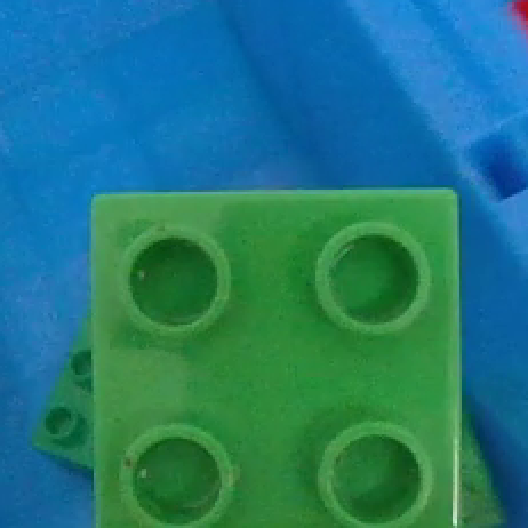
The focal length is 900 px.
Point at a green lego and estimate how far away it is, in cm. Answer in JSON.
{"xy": [280, 325], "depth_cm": 7.7}
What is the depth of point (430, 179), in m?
0.162
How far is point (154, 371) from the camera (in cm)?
7.7
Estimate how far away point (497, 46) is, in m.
0.151
